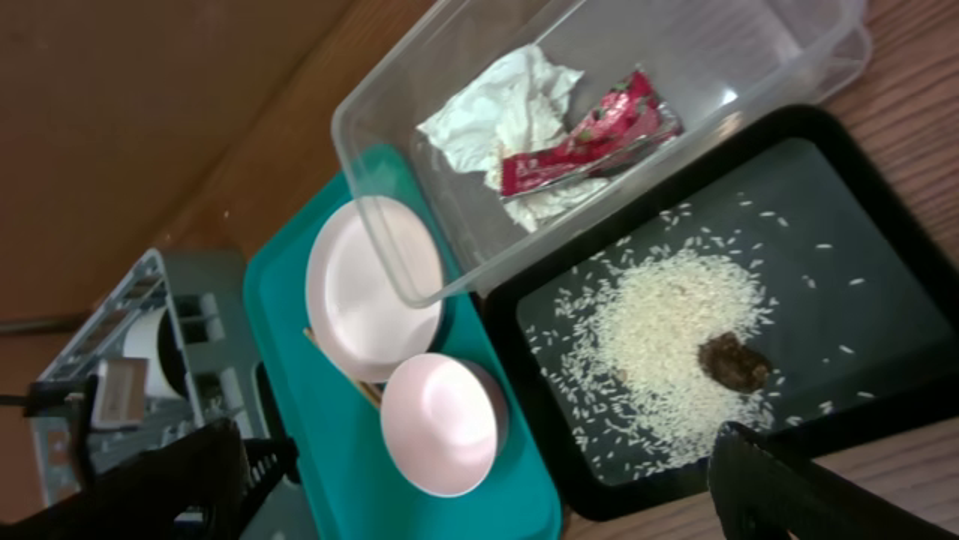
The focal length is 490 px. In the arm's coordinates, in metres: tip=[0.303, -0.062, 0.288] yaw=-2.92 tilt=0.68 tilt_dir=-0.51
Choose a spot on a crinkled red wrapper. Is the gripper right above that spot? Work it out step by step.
Crinkled red wrapper: pixel (627, 126)
Spot straight below the gripper: (690, 321)
Gap right in the picture ≈ -0.040 m
Gap up in the picture ≈ 0.139 m
Picture right, in the arm's axes = (cos(yaw), sin(yaw)) = (cos(-2.92), sin(-2.92)) = (-0.976, -0.220)
Picture up, in the arm's axes = (-sin(yaw), cos(yaw)) = (0.220, -0.976)
Move = gap right × picture right + gap up × picture up = -0.040 × (-0.976, -0.220) + 0.139 × (0.220, -0.976) = (0.070, -0.127) m
Goal = tip + move = (0.303, -0.062) + (0.070, -0.127) = (0.373, -0.189) m
Distance to move = √(0.070² + (-0.127)²) = 0.145 m
Lined up (within 0.02 m)? 0.145 ≥ 0.02, so no
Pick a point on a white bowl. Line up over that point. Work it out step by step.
White bowl: pixel (444, 414)
Spot straight below the gripper: (690, 321)
Gap right in the picture ≈ -0.214 m
Gap up in the picture ≈ -0.099 m
Picture right, in the arm's axes = (cos(yaw), sin(yaw)) = (cos(-2.92), sin(-2.92)) = (-0.976, -0.220)
Picture up, in the arm's axes = (-sin(yaw), cos(yaw)) = (0.220, -0.976)
Move = gap right × picture right + gap up × picture up = -0.214 × (-0.976, -0.220) + (-0.099) × (0.220, -0.976) = (0.187, 0.144) m
Goal = tip + move = (0.303, -0.062) + (0.187, 0.144) = (0.490, 0.082) m
Distance to move = √(0.187² + 0.144²) = 0.236 m
Lined up to begin with (within 0.02 m)? 0.236 ≥ 0.02, so no
